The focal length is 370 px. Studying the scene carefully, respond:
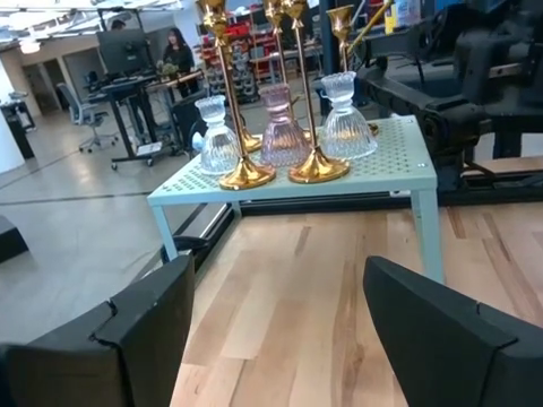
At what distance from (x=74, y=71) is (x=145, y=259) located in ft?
11.298

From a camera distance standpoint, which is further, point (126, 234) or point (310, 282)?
point (126, 234)

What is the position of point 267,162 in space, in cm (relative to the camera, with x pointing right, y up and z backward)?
(-0.6, 5.1, -45.3)

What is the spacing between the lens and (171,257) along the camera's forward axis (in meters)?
0.489

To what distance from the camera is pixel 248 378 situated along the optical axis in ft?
1.255

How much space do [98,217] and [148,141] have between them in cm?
120.2

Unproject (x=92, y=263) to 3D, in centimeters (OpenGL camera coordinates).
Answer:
(-121.0, -40.8, -238.7)

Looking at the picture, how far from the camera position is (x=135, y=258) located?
2.349 metres

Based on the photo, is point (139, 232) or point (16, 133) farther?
point (16, 133)

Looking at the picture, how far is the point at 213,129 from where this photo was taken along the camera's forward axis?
460 mm

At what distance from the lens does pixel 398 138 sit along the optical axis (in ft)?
1.522

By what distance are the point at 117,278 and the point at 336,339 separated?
2.069 meters

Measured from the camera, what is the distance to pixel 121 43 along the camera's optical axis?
3.454 m

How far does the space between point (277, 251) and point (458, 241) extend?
25.0 cm

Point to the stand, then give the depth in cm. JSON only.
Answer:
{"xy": [397, 153], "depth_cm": 41.8}

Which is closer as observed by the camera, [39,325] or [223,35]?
[223,35]

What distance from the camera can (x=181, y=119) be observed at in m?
3.652

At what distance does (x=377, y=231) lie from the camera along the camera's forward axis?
0.570m
